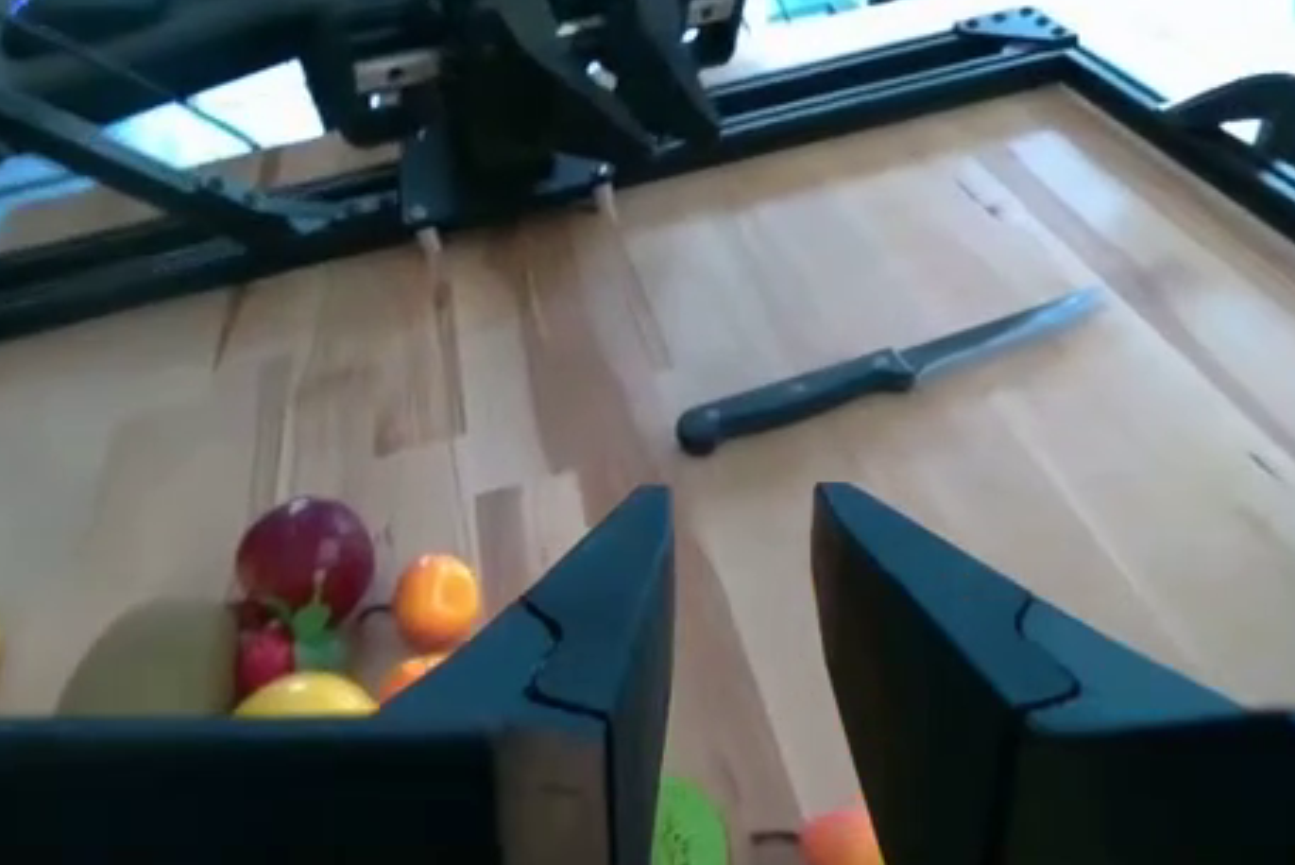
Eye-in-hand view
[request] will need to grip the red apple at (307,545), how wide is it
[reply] 4.8 centimeters.
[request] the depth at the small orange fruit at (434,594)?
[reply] 32.5 centimeters.
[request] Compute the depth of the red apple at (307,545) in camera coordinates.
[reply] 32.7 centimeters.
